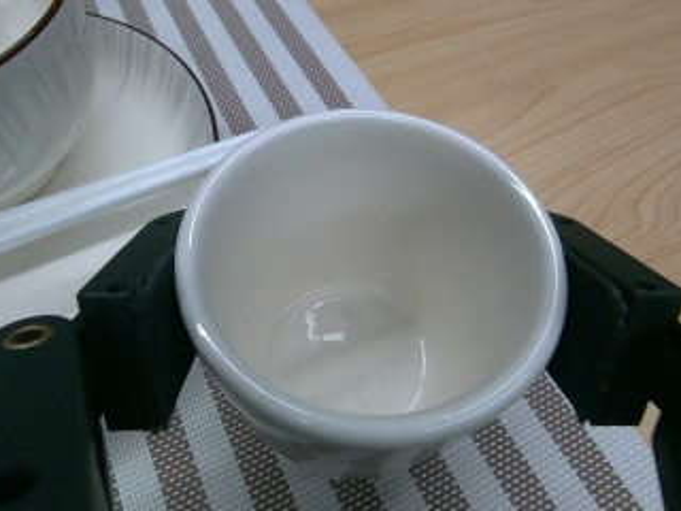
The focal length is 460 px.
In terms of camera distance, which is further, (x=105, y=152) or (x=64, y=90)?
(x=105, y=152)

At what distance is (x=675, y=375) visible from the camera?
0.071 m

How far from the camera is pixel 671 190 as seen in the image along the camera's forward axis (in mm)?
200

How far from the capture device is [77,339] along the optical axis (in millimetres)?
70

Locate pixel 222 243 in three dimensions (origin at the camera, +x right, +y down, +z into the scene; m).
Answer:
(-0.024, -0.002, 0.095)

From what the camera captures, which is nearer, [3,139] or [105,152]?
[3,139]

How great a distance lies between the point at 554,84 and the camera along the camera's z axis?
231 mm

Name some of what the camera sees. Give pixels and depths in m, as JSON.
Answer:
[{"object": "white saucer", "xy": [152, 107], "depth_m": 0.194}, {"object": "grey striped placemat", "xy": [233, 64], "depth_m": 0.229}, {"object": "small white ceramic cup", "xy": [369, 282], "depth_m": 0.135}]

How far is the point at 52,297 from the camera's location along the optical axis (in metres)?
0.150

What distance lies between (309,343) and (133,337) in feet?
0.213

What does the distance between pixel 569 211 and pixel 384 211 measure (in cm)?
11.4

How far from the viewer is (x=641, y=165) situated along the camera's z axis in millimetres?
206

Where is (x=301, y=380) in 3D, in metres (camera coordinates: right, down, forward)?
(-0.011, 0.034, 0.126)

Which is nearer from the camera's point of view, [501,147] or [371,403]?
[371,403]

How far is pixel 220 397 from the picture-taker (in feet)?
0.484

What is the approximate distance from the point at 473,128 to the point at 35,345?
0.637 feet

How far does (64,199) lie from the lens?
13.3 centimetres

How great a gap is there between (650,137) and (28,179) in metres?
0.254
